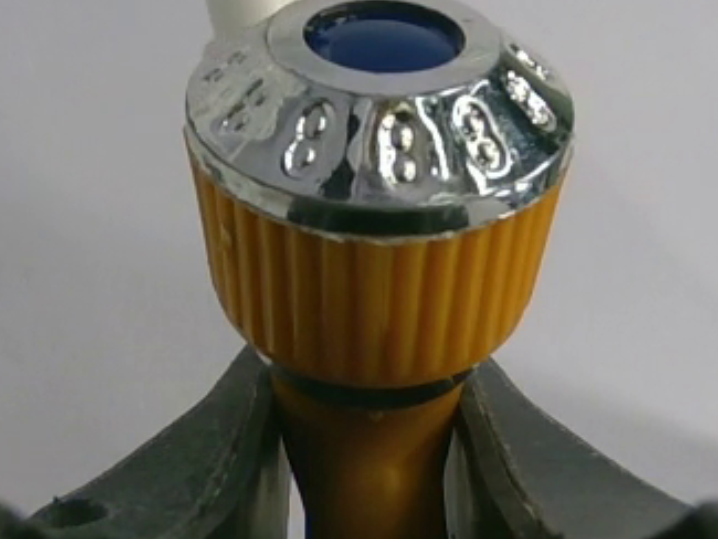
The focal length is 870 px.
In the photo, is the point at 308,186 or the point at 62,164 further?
the point at 62,164

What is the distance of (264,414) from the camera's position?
10.5cm

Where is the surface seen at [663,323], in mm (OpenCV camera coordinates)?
(252, 44, 709)

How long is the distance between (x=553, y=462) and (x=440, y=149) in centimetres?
3.4

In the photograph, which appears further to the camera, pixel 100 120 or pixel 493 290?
pixel 100 120

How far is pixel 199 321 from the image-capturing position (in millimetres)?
648

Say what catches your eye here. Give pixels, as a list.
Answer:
- orange-yellow water faucet [378, 228]

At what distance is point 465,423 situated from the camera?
0.103 m

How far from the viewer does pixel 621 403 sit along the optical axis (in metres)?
0.728

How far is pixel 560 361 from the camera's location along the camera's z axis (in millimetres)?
705

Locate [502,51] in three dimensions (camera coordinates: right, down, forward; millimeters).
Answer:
(16, -25, 98)

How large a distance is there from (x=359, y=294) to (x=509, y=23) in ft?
1.828

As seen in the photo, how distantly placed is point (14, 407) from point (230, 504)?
24.62 inches

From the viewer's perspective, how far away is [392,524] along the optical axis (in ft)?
0.390

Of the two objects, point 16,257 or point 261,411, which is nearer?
point 261,411

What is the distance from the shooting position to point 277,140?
0.088 m

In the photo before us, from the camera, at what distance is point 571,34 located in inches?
24.29

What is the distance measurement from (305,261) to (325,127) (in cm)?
1.4
